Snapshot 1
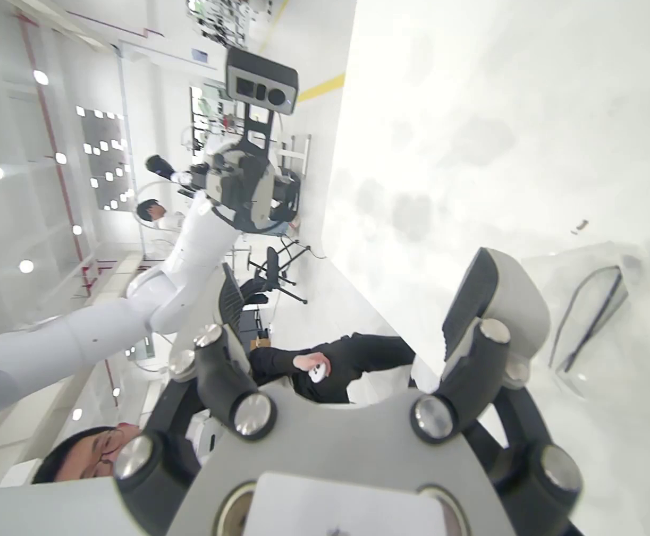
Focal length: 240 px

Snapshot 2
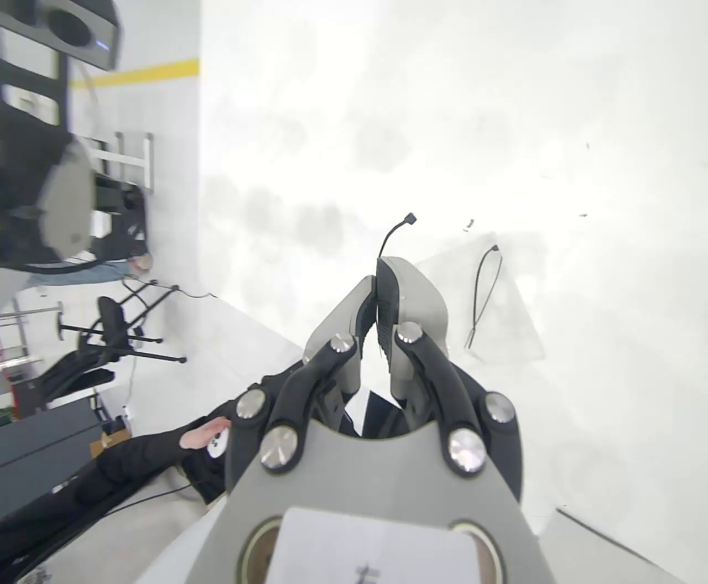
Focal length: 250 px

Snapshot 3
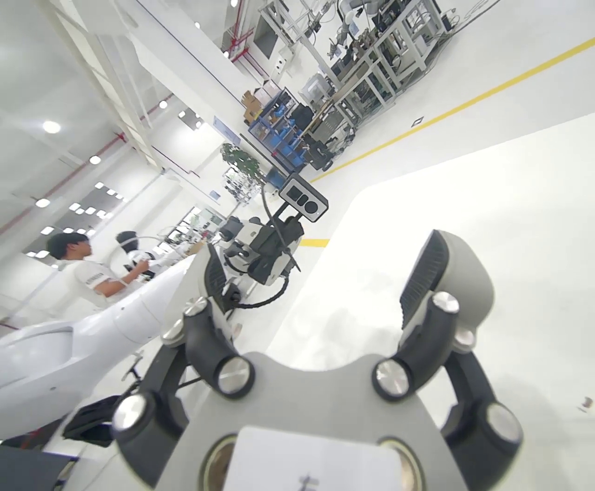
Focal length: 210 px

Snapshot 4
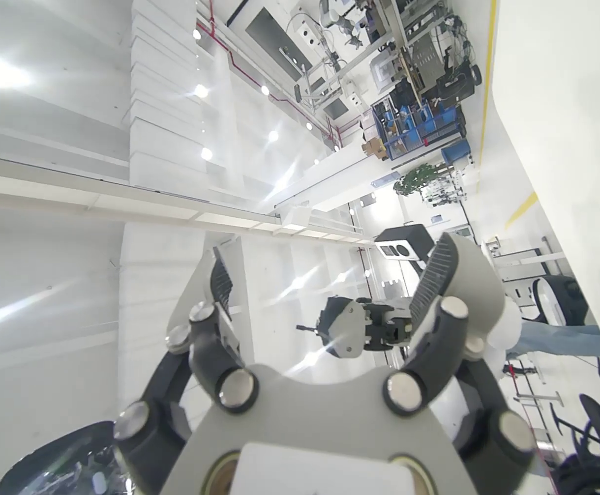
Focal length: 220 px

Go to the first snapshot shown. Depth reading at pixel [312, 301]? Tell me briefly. In camera coordinates, pixel [312, 301] has a depth of 274 cm.
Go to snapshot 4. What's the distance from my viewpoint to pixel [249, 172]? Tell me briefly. The range from the camera to pixel [249, 172] is 566 cm.
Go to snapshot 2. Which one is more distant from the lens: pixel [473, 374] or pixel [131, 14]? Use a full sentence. Between pixel [473, 374] and pixel [131, 14], the object deeper in the scene is pixel [131, 14].
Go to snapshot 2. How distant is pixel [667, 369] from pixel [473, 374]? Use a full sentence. Measured point to point, pixel [473, 374] and pixel [667, 369] are 13 cm apart.
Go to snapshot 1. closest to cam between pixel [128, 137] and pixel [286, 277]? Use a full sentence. Of the two, pixel [128, 137] and pixel [286, 277], the one nearest the camera is pixel [286, 277].
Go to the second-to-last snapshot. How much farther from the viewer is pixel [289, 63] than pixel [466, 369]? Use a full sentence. The additional distance from the camera to pixel [289, 63], beyond pixel [466, 369], is 497 cm.
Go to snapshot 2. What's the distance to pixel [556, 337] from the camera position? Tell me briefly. The photo places pixel [556, 337] at a depth of 19 cm.
